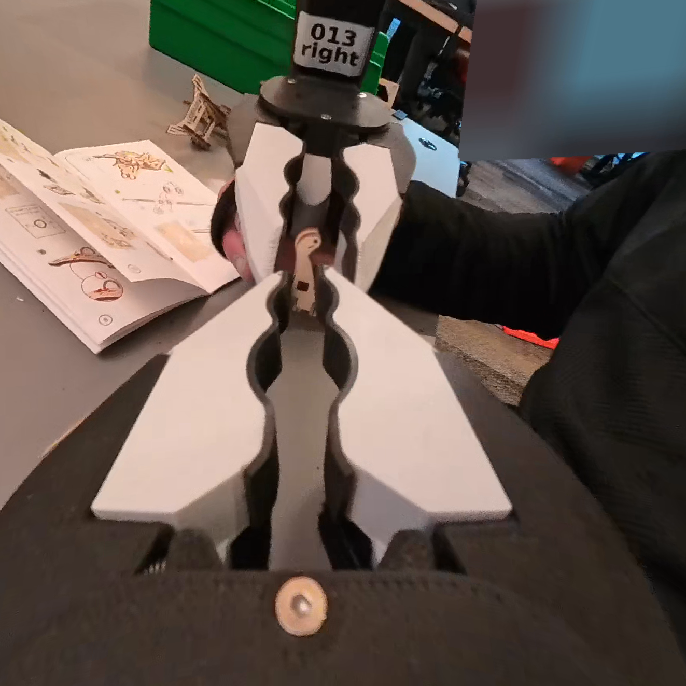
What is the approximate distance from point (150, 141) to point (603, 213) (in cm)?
39.1

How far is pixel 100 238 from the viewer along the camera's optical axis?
7.82 inches

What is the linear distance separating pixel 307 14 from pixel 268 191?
0.362 feet

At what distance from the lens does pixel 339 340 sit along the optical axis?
0.332ft

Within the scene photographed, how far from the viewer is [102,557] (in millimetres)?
57

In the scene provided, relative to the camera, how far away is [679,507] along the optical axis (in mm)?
172

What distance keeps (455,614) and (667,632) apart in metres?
0.03

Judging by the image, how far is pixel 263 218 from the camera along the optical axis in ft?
0.51

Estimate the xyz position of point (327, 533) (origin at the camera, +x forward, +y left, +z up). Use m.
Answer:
(0.214, 0.009, -0.093)

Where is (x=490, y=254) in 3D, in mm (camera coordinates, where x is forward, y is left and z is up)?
(352, -118, 74)

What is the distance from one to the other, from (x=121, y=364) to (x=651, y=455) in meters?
0.25

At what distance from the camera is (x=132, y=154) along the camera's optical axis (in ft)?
1.06

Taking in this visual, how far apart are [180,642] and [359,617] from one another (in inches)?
0.79

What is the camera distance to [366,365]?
0.09m

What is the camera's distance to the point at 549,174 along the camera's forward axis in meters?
4.11

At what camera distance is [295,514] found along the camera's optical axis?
8.38 inches

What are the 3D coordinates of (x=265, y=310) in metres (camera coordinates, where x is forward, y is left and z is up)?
(0.109, 0.021, 0.009)
